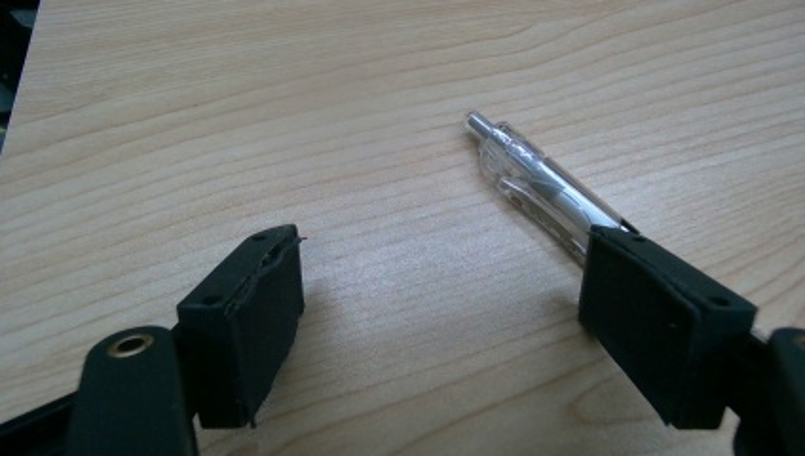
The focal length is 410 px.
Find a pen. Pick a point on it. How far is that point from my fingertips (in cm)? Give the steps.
Where the fingertips would meet: pixel (439, 251), depth: about 11.2 cm
Pen: pixel (532, 181), depth: about 11.5 cm
Forward = object depth - fingertip depth = 11.5 - 11.2 = 0.3 cm
Right of the fingertips: about 2.6 cm
Down from the fingertips: about -1.9 cm
Straight-line distance = sqrt(forward^2 + right^2 + down^2) = sqrt(0.3^2 + 2.6^2 + (-1.9)^2) = 3.2 cm
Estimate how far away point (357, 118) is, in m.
0.136
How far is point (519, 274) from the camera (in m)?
0.110
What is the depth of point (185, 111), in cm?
13.8
